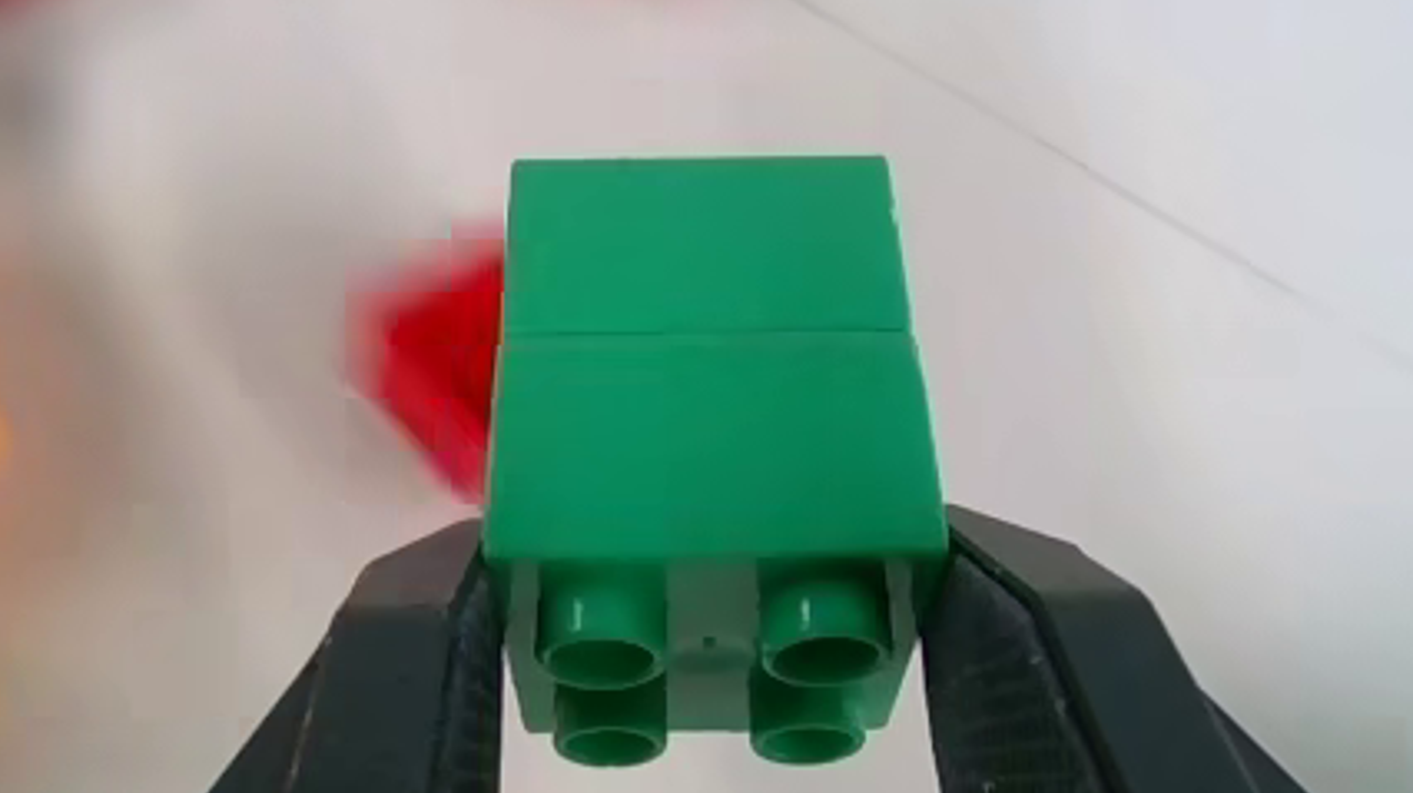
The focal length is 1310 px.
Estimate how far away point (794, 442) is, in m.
0.092
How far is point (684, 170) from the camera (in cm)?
10.9
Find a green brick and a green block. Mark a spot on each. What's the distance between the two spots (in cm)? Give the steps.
Green brick: pixel (621, 243), depth ≈ 10.3 cm
Green block: pixel (718, 535), depth ≈ 8.8 cm
Gap across the image ≈ 2.3 cm
Depth gap = 10.3 − 8.8 = 1.5 cm
Straight-line distance = √(gap across the image² + depth gap²) = √(2.3² + 1.5²) = 2.7 cm
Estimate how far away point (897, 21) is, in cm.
28.9
